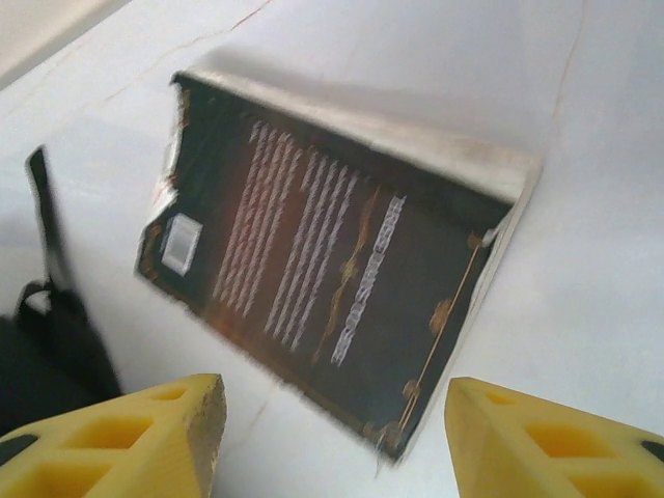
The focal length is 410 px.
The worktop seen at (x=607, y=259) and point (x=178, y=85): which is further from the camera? point (x=178, y=85)
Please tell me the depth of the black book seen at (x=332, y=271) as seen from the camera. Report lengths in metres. 0.20
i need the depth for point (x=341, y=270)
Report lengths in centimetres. 20
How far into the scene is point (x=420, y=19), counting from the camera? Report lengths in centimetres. 20
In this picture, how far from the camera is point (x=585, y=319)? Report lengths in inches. 6
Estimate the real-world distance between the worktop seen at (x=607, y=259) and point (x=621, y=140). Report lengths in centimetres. 5
